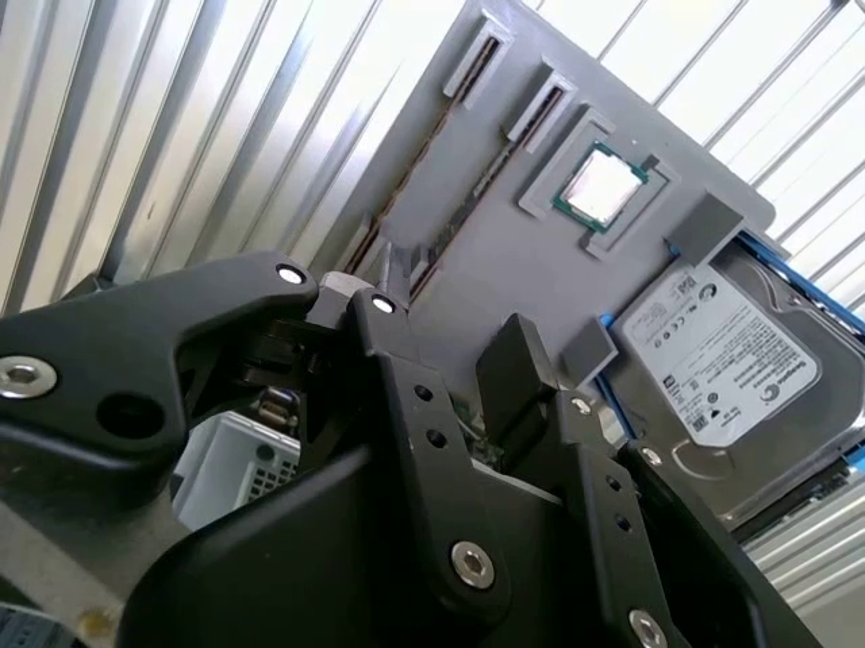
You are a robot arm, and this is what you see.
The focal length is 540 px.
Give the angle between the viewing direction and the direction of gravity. Approximately 31 deg
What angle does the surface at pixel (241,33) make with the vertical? Approximately 90 deg
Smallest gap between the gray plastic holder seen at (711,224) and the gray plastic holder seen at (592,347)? Approximately 2.3 inches
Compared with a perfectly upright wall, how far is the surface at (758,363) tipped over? Approximately 7 deg
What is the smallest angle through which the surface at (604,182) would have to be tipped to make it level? Approximately 3 deg
